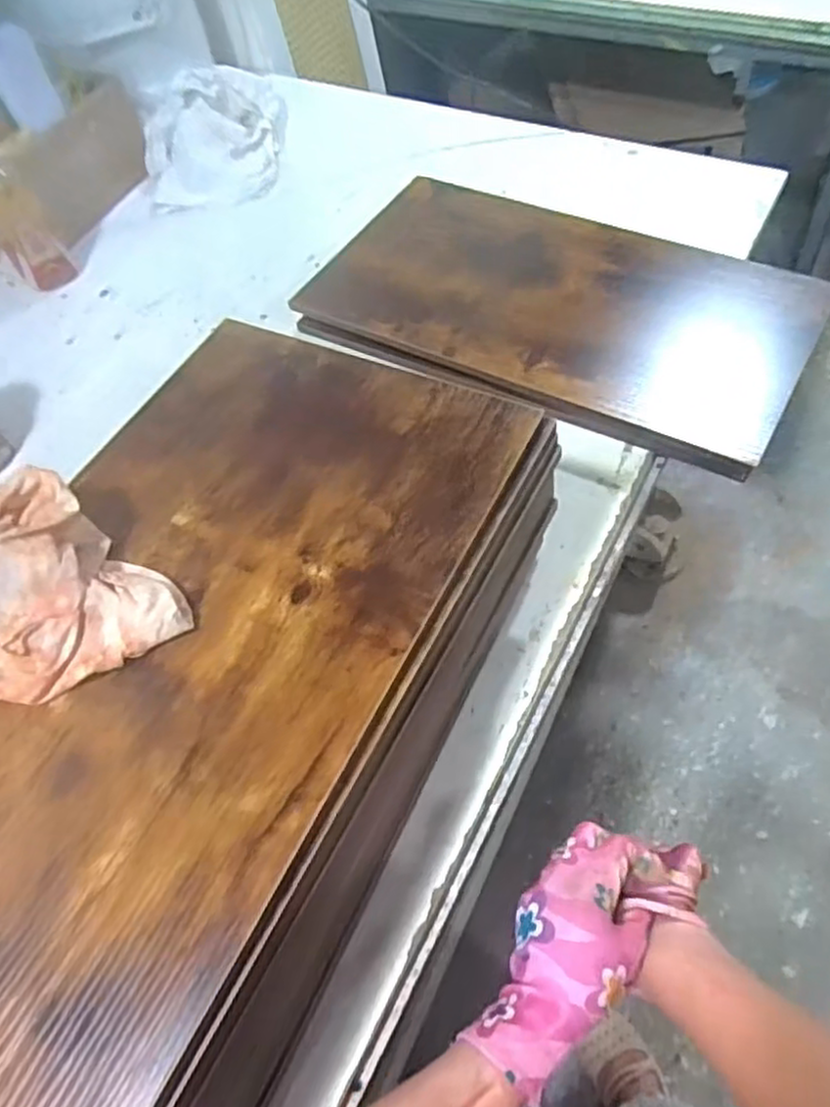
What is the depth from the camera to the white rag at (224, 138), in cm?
103.1
